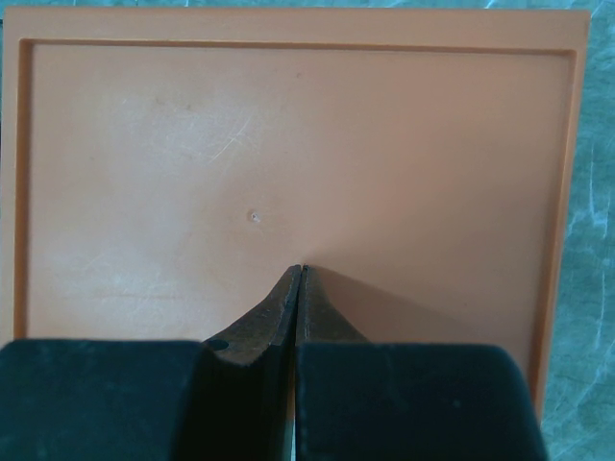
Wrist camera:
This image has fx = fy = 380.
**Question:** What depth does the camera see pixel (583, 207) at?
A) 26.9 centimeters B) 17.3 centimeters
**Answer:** A

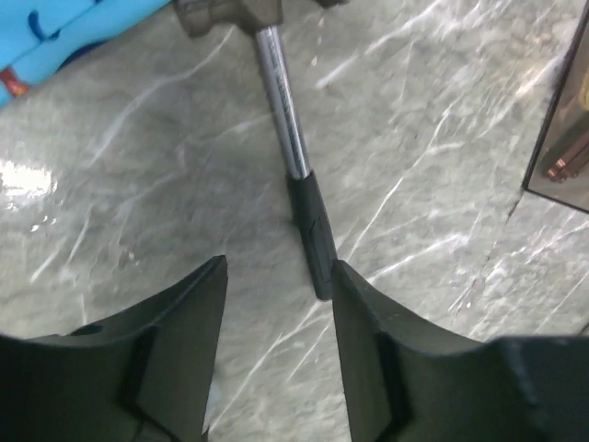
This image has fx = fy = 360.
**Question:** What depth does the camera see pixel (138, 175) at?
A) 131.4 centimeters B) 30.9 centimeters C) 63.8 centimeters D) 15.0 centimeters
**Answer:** D

